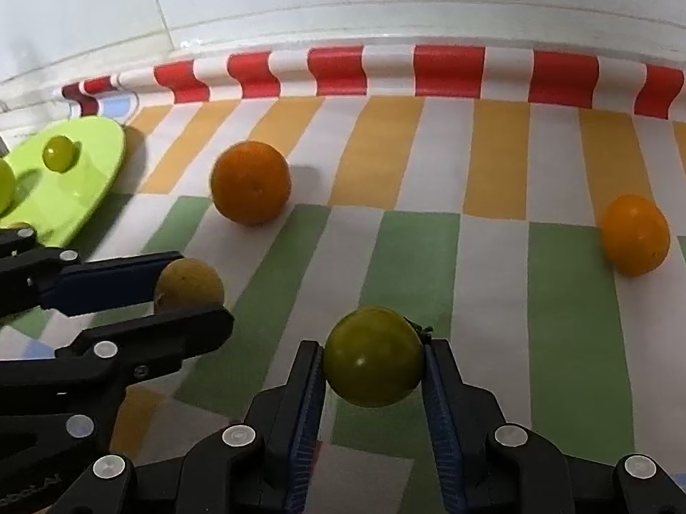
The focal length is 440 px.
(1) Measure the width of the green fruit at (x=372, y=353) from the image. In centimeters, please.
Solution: roughly 2.6 cm
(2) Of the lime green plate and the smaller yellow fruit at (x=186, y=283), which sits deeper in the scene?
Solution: the lime green plate
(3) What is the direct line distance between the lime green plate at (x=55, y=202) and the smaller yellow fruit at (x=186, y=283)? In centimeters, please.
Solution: roughly 21.2 cm
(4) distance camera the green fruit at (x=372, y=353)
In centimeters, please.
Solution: roughly 10.8 cm
